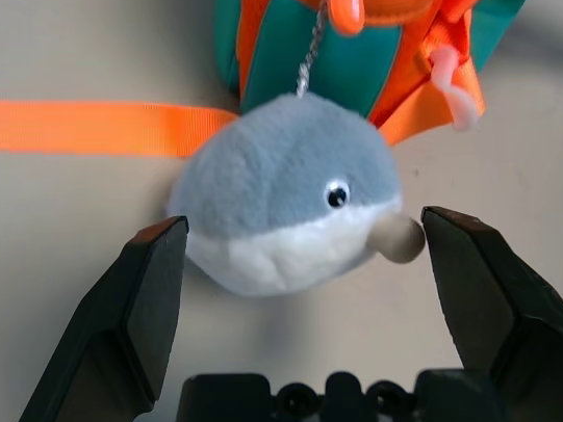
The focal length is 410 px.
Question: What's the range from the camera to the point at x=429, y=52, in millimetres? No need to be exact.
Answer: 168

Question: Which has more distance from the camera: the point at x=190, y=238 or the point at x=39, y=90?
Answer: point at x=39, y=90

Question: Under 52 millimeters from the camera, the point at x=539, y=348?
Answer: No.

